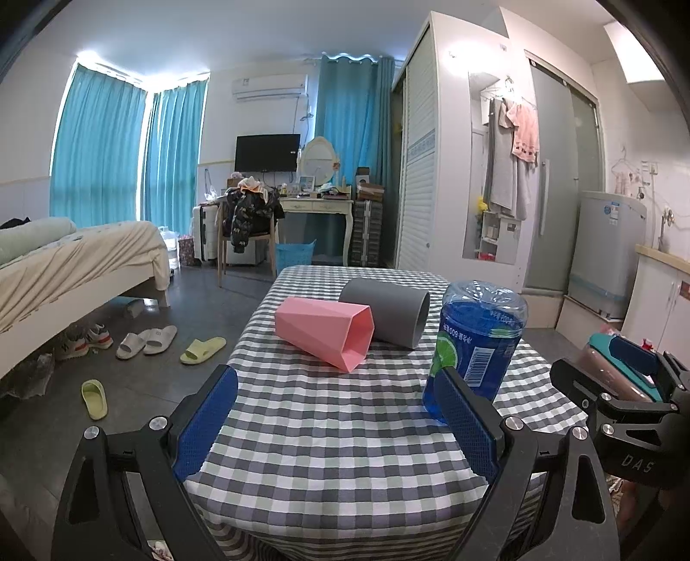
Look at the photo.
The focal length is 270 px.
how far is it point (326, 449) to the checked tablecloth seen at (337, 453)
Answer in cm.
0.8 cm

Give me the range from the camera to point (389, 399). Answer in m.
0.222 m

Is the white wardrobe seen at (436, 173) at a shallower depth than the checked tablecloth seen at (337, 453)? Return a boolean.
false

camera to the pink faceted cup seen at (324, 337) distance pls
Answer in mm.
249 mm

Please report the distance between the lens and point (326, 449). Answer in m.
0.167 m

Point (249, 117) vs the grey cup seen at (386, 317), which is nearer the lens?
the grey cup seen at (386, 317)

